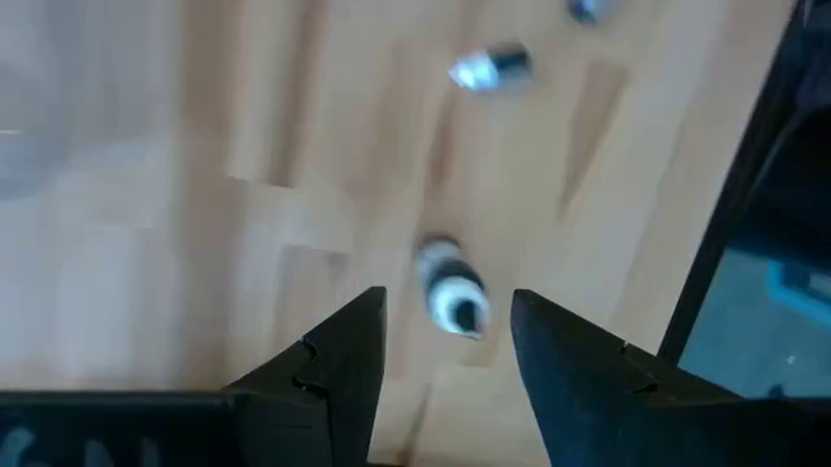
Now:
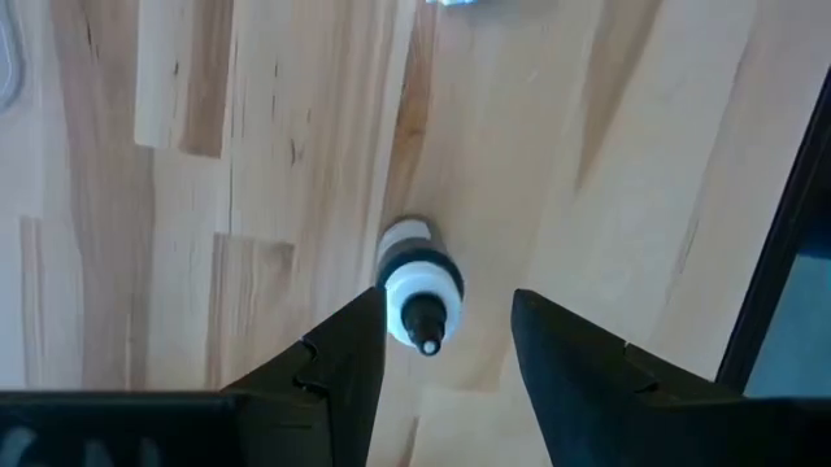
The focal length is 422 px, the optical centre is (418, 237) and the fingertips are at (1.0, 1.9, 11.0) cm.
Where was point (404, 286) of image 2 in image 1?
[447, 293]
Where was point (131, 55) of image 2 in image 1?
[233, 113]
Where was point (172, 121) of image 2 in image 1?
[259, 161]
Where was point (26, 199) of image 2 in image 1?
[141, 216]
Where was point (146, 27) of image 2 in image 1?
[246, 92]
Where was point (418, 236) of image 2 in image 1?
[449, 253]
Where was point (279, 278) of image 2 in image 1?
[333, 279]
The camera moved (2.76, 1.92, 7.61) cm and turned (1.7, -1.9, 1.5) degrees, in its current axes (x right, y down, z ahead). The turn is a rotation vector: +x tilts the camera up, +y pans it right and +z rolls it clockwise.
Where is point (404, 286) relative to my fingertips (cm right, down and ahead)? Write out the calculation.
Same point in image 1: (447, 293)
Lens distortion: small
With the camera's turn undone = (447, 293) rotated by (-1.7, 1.9, -1.5) degrees = (463, 305)
Disparity in x = 463 - 404 = 59 px
Pixels from centre = 463 - 418 = 45 px
Depth = (focal length * move right - pixels from centre * move ahead) / disparity = (422 * 2.76 - 45 * 7.61) / 59 = (1164.72 - 342.45) / 59 = 822.27 / 59 = 13.9 cm
Right of the camera = (x - centre x) * depth / focal length = (404 - 418) * 13.9 / 422 = -0.5 cm
Down from the camera = (y - centre y) * depth / focal length = (286 - 237) * 13.9 / 422 = 1.6 cm
From the fingertips = (right, down, depth) - fingertips = (-0.5, 1.6, 13.9) - (1.0, 1.9, 11.0) = (-1.5, -0.3, 2.9) cm
If I closed now, would that point be between the fingertips? no
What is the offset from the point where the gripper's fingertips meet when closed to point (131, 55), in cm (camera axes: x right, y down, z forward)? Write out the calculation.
Same point in image 1: (233, 113)
Lens distortion: small
With the camera's turn undone = (233, 113) rotated by (-1.7, 1.9, -1.5) degrees = (248, 133)
Disparity in x = 248 - 131 = 117 px
Pixels from centre = 248 - 418 = -170 px
Depth = (focal length * move right - pixels from centre * move ahead) / disparity = (422 * 2.76 - (-170) * 7.61) / 117 = (1164.72 - (-1293.7)) / 117 = 2458.42 / 117 = 21.0 cm
Right of the camera ≈ -14.5 cm
Down from the camera ≈ -9.2 cm
From the fingertips = (right, down, depth) - fingertips = (-14.5, -9.2, 21.0) - (1.0, 1.9, 11.0) = (-15.5, -11.1, 10.0) cm
If I closed now, would that point be between the fingertips? no
